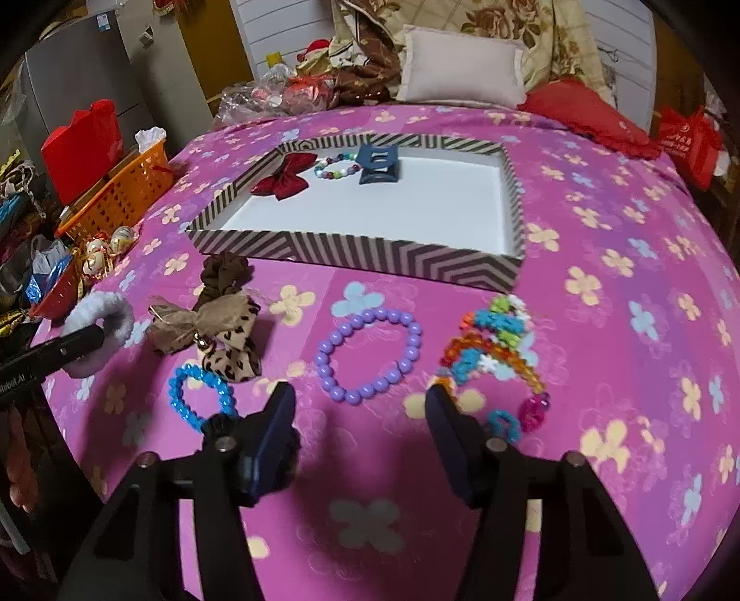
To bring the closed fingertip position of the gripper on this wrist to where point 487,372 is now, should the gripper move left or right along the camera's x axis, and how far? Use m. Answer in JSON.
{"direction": "right", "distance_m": 0.079}

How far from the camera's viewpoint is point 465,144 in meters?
0.29

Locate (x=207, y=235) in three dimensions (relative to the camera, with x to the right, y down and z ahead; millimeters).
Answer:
(-152, -83, 251)

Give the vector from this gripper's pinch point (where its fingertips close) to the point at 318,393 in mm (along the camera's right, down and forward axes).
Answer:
(-25, 12, 43)

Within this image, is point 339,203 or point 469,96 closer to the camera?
point 339,203

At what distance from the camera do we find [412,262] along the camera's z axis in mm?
197

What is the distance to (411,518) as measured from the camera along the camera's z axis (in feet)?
0.39

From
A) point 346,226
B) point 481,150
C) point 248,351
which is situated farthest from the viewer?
point 481,150

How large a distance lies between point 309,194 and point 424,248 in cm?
19.8

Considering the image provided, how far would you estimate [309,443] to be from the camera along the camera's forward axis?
0.15m

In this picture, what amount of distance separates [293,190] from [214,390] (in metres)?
0.25

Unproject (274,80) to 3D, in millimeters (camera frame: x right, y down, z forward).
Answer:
(-294, -848, 719)

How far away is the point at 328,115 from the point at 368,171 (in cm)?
42.8

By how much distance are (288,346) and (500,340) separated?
14.4 centimetres

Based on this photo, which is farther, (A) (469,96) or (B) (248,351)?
(A) (469,96)

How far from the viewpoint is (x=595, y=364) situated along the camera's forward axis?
142 mm

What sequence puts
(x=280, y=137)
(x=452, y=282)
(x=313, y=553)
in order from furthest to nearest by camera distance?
(x=280, y=137)
(x=452, y=282)
(x=313, y=553)

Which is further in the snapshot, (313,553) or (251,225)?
(251,225)

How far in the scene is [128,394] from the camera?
0.19 meters

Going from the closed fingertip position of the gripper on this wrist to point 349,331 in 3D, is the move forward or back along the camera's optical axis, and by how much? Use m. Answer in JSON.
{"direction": "forward", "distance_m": 0.061}

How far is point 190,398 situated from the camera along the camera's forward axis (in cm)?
18.4

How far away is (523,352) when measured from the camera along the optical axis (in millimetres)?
162

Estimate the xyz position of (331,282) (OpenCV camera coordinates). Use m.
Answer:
(-0.021, -0.027, 0.225)

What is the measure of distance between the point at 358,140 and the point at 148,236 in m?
0.37

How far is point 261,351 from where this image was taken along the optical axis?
198mm

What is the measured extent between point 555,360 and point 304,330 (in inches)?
7.00

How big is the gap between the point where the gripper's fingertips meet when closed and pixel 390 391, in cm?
4.1
